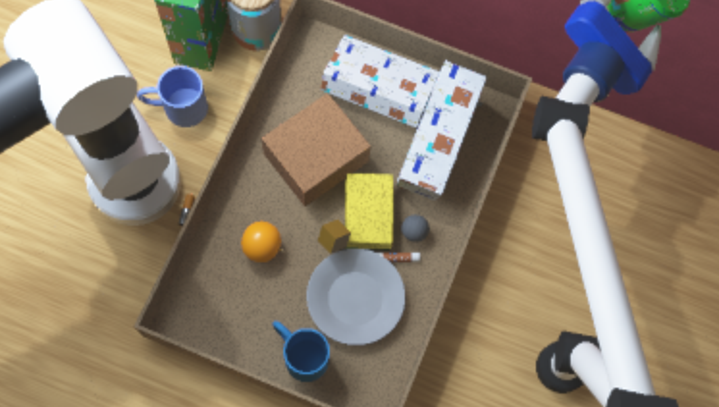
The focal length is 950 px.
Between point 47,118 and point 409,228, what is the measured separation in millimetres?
581

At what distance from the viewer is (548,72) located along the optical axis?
2.244m

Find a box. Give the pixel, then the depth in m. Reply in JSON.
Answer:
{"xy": [378, 81], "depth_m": 1.510}

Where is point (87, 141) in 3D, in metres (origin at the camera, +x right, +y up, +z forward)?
(-0.351, 0.079, 1.231)

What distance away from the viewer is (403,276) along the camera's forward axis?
58.00 inches

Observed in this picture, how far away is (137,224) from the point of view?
1476 mm

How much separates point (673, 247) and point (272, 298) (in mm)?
639

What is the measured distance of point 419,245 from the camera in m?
1.490

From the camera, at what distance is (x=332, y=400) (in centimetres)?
140.8

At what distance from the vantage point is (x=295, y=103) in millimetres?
1557

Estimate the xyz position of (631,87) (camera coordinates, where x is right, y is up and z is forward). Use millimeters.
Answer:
(385, 163, 1358)

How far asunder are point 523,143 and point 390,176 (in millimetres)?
238

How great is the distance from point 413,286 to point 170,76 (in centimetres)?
50.3

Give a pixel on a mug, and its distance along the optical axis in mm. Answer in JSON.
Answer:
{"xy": [303, 352], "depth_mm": 1425}

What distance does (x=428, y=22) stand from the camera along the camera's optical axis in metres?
2.244

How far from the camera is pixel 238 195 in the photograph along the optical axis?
1.503 m
